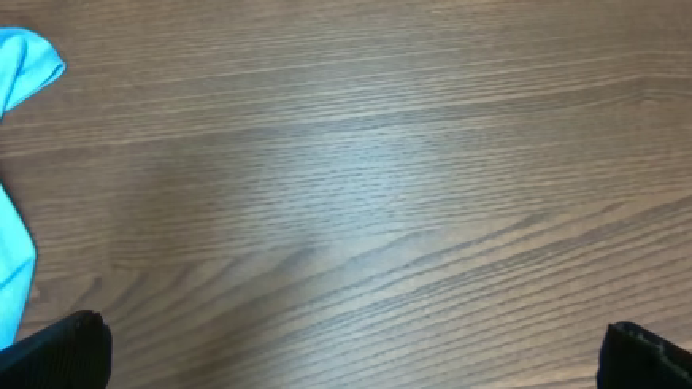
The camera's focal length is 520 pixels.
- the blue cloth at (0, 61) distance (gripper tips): 14.3 in
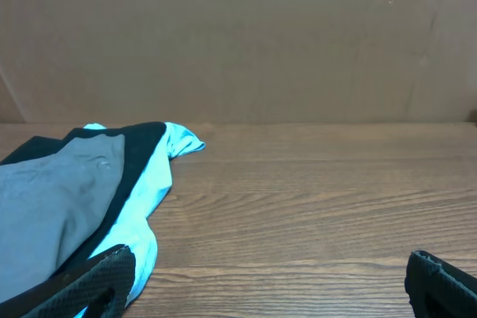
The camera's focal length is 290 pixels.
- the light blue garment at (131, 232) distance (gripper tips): 10.8 in
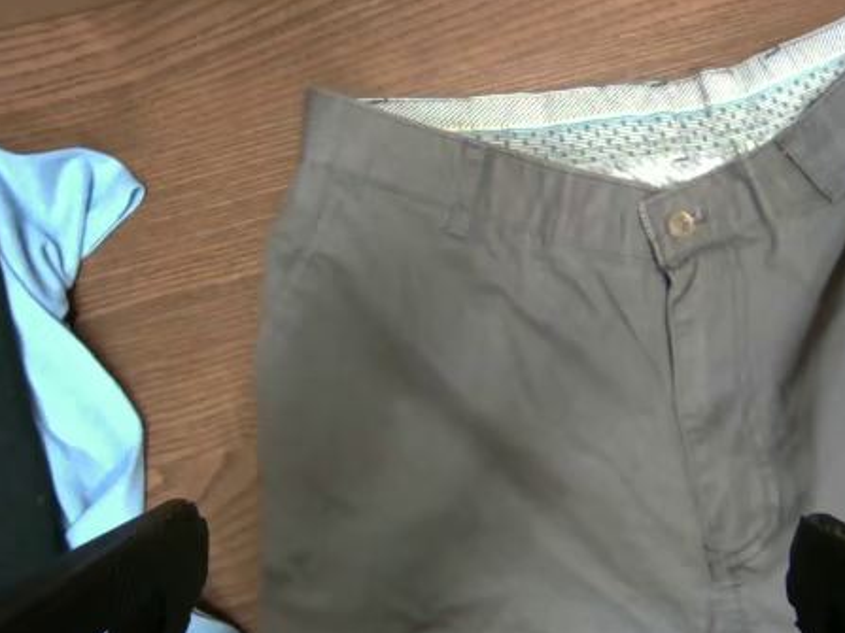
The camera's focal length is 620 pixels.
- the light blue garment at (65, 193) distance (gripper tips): 13.2 in
